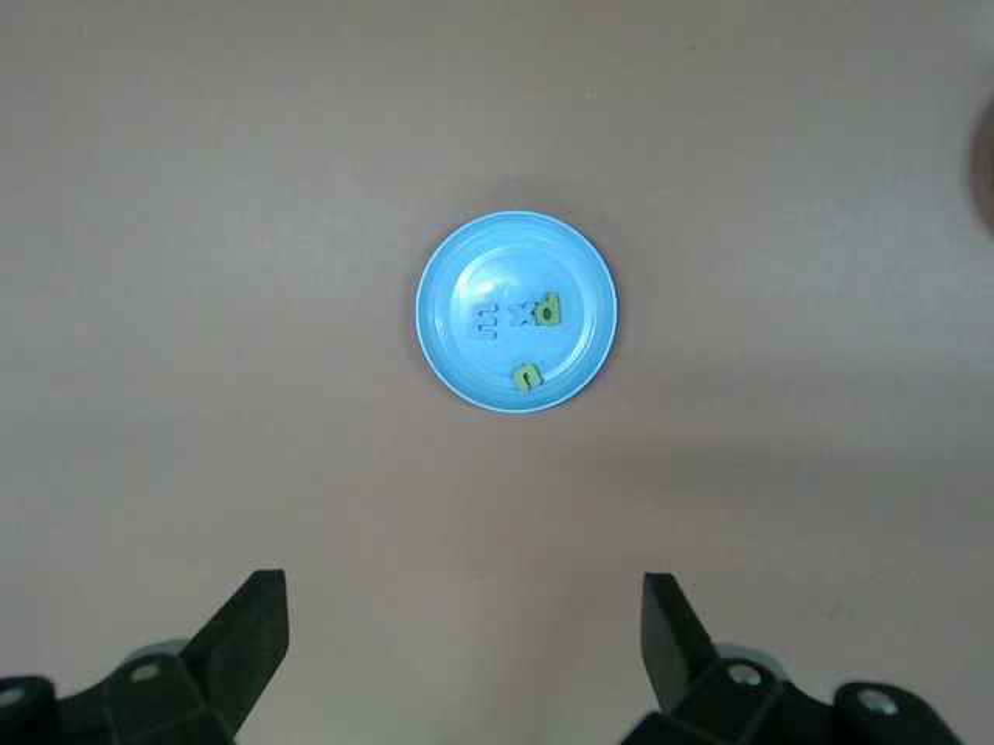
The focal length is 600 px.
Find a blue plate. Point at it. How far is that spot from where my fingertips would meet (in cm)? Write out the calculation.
Where the fingertips would meet: pixel (464, 606), depth ≈ 16.4 cm
Blue plate: pixel (516, 314), depth ≈ 61.4 cm
Forward = object depth - fingertip depth = 61.4 - 16.4 = 45.0 cm
Right of the fingertips ≈ 2.5 cm
Down from the fingertips ≈ -12.8 cm
Total distance = √(forward² + right² + down²) = √(45.0² + 2.5² + (-12.8)²) = 46.9 cm
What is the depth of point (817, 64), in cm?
57.6
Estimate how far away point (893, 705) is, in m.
0.093
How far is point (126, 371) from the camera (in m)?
0.647
